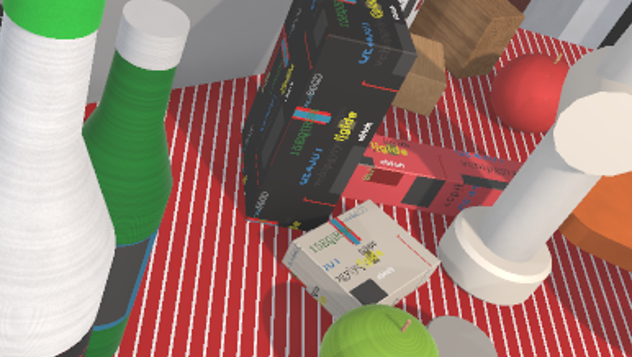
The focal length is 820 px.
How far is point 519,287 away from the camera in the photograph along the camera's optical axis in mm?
643

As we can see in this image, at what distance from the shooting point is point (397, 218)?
0.694m

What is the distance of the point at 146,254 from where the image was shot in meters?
0.434

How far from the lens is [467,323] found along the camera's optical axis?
1.923 ft

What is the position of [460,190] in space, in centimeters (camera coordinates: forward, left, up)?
(70.2, -11.5, -1.1)

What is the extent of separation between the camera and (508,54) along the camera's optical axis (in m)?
0.975

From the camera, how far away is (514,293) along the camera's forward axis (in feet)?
2.126

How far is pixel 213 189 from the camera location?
640 mm

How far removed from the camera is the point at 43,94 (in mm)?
243

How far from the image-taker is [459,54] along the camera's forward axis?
34.94 inches
